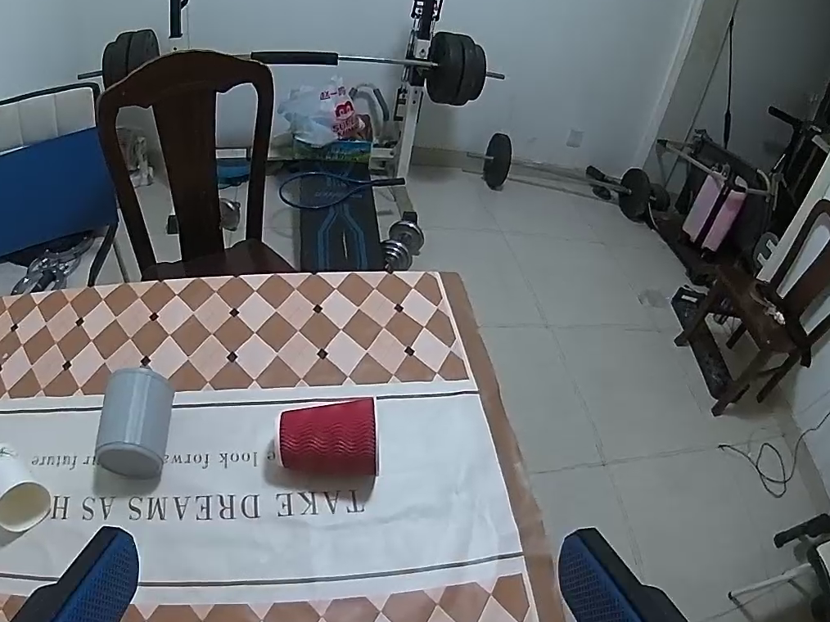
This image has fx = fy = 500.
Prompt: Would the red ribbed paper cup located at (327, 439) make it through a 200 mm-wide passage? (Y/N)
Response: Y

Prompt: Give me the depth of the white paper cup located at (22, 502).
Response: The white paper cup located at (22, 502) sits about 466 mm away.

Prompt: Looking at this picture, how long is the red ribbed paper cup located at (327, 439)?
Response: My estimate is 104 mm.

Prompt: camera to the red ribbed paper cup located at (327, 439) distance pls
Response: The depth is 515 mm.

